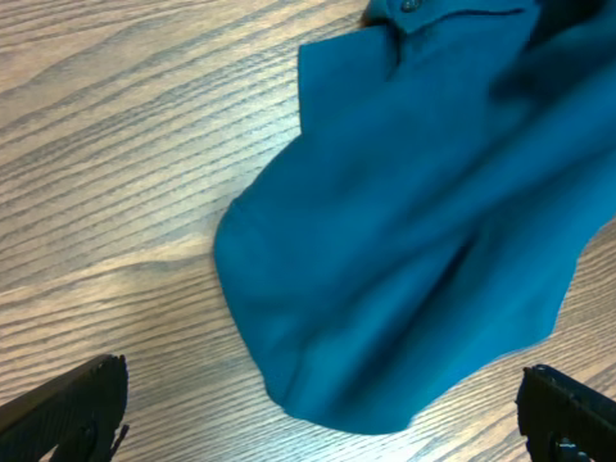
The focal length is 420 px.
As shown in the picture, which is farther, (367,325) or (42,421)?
(367,325)

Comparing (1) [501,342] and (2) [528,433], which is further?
(1) [501,342]

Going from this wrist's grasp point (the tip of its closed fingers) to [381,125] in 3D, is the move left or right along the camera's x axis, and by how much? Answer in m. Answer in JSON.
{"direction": "right", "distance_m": 0.039}

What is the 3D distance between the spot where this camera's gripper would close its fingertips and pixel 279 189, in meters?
0.15

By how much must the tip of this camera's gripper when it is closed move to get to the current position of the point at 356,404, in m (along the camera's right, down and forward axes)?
(0.023, 0.060, 0.129)

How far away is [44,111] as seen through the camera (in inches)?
8.82

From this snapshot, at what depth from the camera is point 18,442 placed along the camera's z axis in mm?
65

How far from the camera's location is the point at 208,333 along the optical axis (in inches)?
9.21

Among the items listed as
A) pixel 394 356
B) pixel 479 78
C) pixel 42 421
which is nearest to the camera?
pixel 42 421

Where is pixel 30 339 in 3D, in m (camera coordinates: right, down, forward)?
(-0.145, 0.057, 0.222)

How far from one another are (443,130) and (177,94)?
0.495ft

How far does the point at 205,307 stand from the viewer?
23.4cm

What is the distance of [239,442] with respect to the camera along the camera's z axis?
0.23 metres

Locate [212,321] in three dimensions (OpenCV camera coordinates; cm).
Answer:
(-5.3, 5.0, 23.4)

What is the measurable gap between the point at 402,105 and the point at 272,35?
0.278ft

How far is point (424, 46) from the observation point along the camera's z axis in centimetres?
24.2

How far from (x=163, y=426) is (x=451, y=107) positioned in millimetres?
242

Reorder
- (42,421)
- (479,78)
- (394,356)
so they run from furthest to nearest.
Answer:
1. (479,78)
2. (394,356)
3. (42,421)

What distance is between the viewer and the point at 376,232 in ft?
0.74

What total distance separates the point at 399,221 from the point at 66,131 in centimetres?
18.4

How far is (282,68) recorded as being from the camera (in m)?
0.24

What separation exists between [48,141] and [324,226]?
15.2 centimetres

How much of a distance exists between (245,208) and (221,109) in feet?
0.19

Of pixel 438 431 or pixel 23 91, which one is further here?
pixel 438 431

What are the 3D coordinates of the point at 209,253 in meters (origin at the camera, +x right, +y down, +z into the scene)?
(-0.054, 0.012, 0.234)

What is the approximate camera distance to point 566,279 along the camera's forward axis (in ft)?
0.84

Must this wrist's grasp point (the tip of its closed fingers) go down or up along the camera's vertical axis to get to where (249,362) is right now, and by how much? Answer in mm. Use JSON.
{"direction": "down", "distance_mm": 40}
